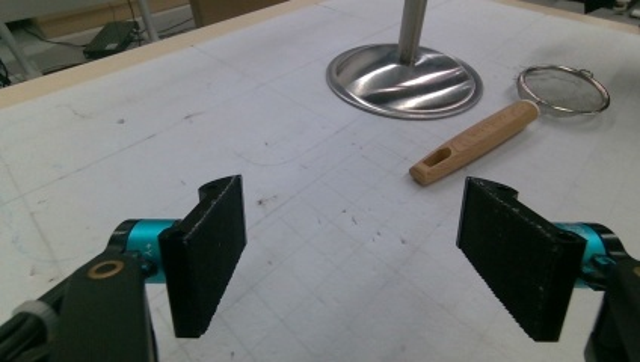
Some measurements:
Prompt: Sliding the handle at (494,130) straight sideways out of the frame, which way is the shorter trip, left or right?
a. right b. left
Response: a

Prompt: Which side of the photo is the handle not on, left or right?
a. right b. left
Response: b

